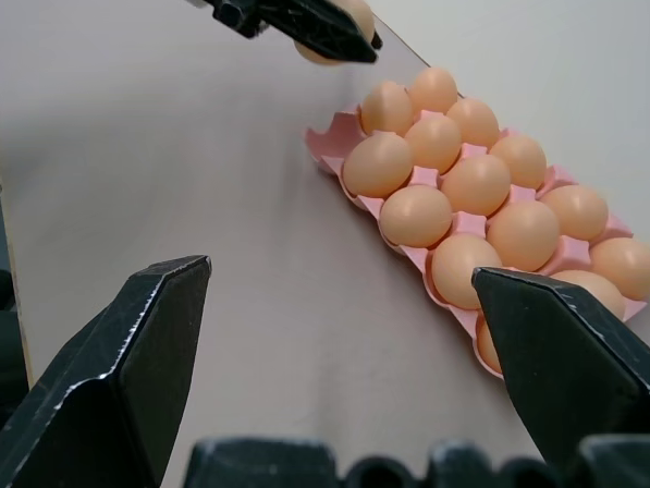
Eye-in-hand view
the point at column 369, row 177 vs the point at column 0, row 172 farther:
the point at column 0, row 172
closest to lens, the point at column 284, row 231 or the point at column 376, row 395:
the point at column 376, row 395
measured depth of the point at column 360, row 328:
25.9 cm
